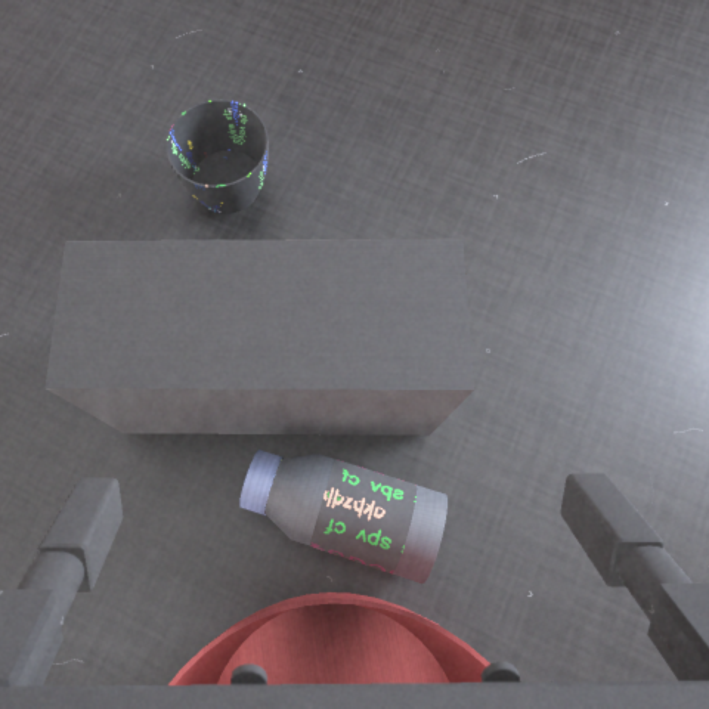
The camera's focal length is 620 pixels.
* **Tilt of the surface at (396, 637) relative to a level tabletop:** 0°
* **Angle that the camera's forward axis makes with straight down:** 18°
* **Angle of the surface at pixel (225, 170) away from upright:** 90°
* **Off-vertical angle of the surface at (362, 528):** 71°
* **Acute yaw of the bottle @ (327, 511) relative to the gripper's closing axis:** 18°
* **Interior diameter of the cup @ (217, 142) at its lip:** 0.056 meters
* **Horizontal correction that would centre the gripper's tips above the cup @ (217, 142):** 0.216 meters
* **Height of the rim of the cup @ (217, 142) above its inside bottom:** 0.037 meters
